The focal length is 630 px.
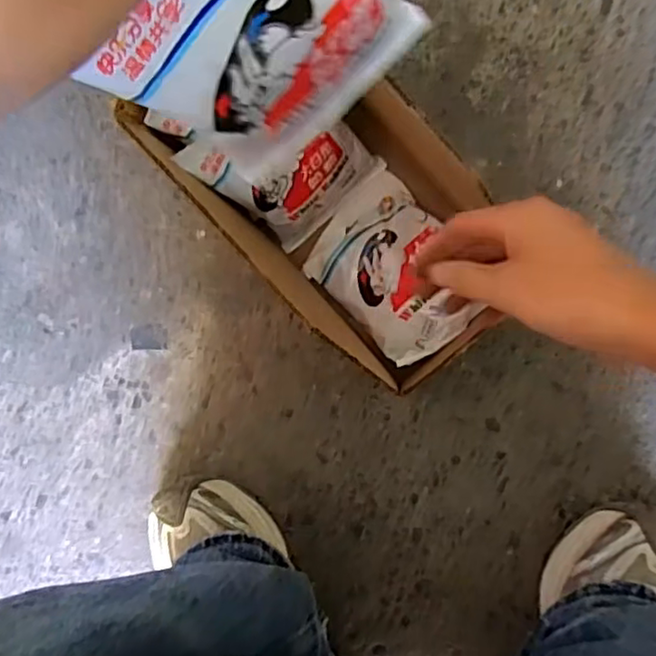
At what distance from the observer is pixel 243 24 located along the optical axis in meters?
0.212

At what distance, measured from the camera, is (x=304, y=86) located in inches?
10.22

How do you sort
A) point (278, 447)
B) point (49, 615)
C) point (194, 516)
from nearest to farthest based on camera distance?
1. point (49, 615)
2. point (194, 516)
3. point (278, 447)

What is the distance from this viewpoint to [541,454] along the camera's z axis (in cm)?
58.1

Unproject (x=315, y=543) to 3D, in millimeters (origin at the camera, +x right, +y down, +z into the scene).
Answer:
(-12, 208, 609)

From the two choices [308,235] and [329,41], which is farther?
[308,235]

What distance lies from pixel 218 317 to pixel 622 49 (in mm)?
438

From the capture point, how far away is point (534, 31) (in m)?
0.558

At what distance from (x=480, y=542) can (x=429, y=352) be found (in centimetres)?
19.6

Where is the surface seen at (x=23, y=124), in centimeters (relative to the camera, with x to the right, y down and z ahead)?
(-30.6, -20.4, 63.1)

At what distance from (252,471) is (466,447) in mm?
205

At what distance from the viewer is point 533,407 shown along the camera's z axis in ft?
1.908

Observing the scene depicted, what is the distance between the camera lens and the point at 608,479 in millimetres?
573

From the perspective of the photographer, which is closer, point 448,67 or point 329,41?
point 329,41

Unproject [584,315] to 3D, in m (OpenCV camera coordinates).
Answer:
(0.116, -0.006, 0.285)

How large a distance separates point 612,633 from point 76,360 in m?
0.527

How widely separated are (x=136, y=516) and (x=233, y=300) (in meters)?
0.239

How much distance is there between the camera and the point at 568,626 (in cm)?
47.4

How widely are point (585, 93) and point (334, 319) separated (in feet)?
0.980

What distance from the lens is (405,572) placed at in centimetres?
59.6

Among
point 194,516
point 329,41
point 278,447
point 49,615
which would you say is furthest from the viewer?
point 278,447

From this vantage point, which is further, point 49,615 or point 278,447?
point 278,447

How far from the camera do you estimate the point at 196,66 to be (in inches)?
8.32
